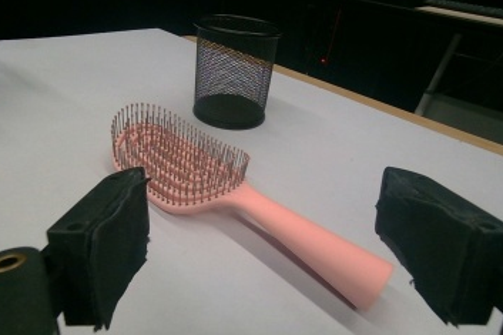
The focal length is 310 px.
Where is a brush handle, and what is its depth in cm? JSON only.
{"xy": [349, 267], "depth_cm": 16.5}
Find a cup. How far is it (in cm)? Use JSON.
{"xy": [237, 39], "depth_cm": 28.0}
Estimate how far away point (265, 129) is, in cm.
34.1
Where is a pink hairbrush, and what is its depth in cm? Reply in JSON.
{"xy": [194, 167], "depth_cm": 23.5}
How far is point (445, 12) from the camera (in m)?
1.05
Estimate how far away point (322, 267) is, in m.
0.17
